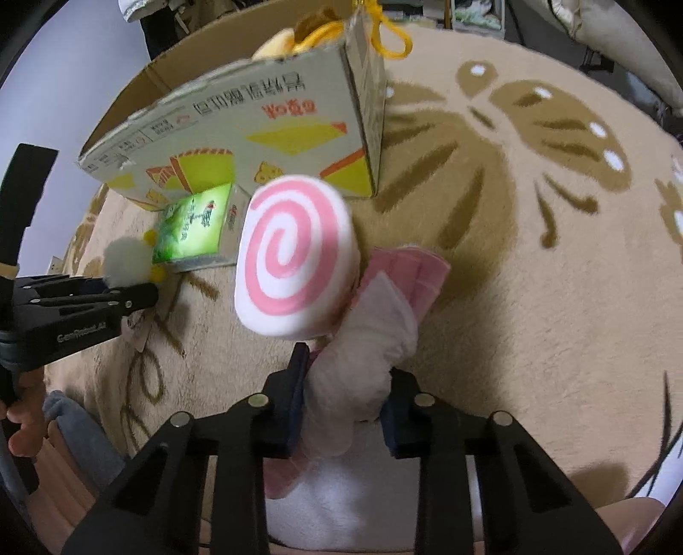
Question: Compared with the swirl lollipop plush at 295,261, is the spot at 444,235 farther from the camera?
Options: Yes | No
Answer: Yes

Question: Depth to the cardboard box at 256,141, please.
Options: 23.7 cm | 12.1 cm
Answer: 12.1 cm

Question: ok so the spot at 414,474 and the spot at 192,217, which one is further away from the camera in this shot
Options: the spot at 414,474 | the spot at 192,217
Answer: the spot at 192,217

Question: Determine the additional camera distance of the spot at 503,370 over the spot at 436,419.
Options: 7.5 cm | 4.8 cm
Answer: 4.8 cm

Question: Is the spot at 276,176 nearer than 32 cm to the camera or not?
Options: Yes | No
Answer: Yes

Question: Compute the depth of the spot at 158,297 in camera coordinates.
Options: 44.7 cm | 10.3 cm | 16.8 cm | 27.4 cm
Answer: 16.8 cm

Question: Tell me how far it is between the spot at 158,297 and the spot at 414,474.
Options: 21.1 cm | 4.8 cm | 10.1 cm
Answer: 21.1 cm

